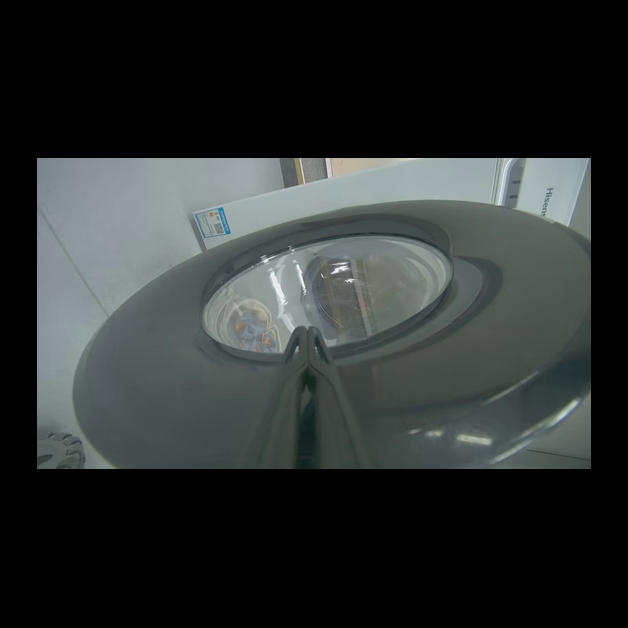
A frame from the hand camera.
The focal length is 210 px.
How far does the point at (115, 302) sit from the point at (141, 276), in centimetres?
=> 9.0 centimetres
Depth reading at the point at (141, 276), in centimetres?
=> 54.3 centimetres
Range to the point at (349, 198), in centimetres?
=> 41.5 centimetres
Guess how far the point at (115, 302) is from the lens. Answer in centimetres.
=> 49.3 centimetres
